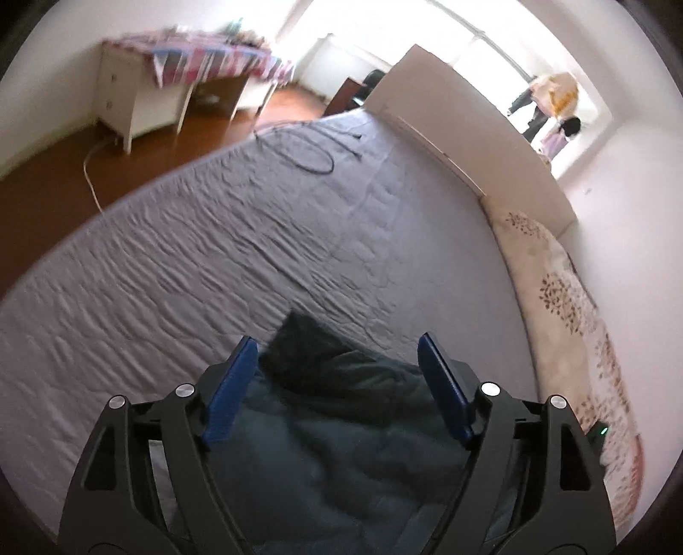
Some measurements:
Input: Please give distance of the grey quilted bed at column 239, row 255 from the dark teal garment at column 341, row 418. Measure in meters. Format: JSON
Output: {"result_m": 0.223}
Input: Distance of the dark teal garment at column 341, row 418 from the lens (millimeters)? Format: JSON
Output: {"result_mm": 239}
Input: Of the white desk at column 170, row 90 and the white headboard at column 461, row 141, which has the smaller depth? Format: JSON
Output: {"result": "white desk"}
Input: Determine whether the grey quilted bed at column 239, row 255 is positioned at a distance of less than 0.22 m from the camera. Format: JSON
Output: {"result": false}
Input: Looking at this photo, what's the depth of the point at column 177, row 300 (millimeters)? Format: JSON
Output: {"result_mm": 231}
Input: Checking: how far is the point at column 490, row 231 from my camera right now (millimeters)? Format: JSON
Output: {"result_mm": 1226}
